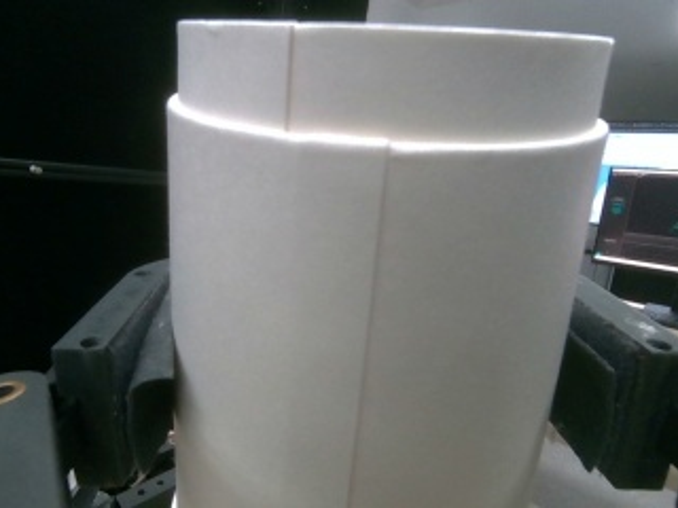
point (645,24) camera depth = 3.204 meters.
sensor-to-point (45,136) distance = 1.004 meters.
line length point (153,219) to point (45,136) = 0.351 meters.
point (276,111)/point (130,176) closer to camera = Point (276,111).
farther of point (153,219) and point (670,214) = Point (670,214).
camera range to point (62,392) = 0.063 meters.
